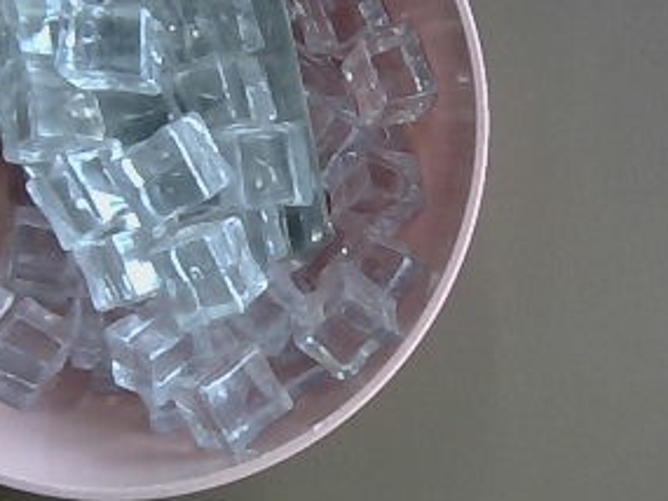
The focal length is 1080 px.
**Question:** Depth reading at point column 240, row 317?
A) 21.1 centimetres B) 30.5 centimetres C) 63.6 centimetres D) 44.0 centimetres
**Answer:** B)

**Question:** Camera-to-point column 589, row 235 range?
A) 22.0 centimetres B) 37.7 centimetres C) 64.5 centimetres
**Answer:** B)

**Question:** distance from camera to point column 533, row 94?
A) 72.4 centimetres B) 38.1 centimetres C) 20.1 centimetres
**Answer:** B)

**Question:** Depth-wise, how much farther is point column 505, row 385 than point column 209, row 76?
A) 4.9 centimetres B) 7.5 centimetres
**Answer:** B)

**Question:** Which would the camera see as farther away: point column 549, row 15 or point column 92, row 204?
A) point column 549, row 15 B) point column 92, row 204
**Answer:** A)

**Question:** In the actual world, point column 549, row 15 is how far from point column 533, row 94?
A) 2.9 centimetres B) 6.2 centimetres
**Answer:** A)

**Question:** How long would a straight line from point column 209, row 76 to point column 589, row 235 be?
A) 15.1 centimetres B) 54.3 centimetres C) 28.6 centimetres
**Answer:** A)

